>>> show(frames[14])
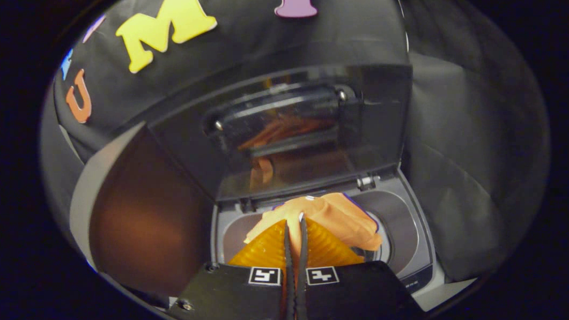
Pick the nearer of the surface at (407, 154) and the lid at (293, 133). The lid at (293, 133).
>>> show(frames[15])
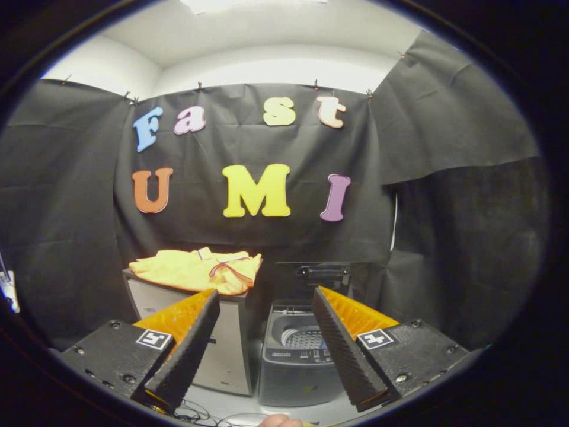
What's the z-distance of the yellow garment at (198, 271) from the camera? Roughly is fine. About 0.47 m.
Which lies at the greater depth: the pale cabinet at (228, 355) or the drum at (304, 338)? The drum.
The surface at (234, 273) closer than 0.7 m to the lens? Yep.
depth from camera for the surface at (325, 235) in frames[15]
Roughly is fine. About 1.05 m.
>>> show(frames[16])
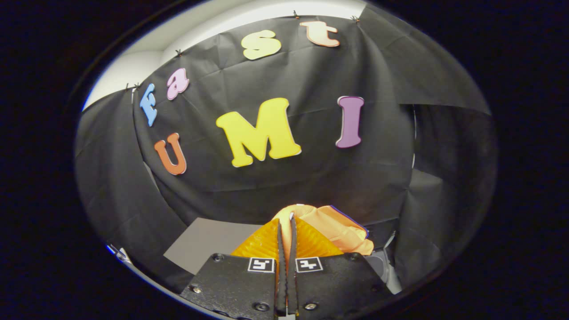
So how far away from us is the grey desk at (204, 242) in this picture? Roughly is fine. About 0.35 m.
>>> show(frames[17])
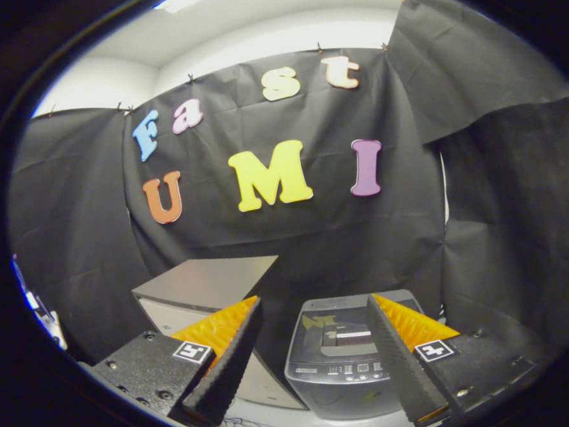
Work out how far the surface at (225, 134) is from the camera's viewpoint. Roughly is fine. About 0.77 m.
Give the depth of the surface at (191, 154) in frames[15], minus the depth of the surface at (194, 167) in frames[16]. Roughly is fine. 0.22 m.
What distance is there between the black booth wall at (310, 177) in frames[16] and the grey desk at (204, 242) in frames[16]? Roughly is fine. About 0.60 m.
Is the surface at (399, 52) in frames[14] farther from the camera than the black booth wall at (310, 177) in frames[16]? Nope.
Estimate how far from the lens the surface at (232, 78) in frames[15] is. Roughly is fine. About 0.94 m.
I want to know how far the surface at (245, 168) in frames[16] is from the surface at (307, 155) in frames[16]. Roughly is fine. About 0.32 m.
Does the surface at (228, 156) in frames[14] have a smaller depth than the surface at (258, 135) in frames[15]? Yep.
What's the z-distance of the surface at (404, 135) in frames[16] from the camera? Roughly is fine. About 0.54 m.
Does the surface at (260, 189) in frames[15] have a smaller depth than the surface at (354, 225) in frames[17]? Nope.
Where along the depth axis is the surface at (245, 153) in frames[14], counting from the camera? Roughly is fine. About 0.25 m.
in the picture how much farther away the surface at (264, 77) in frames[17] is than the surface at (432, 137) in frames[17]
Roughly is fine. About 0.11 m.
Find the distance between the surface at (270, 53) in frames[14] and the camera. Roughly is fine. About 0.45 m.
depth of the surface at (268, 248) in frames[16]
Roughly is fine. About 0.08 m.
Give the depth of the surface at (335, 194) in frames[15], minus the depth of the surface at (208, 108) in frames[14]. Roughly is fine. 0.84 m.
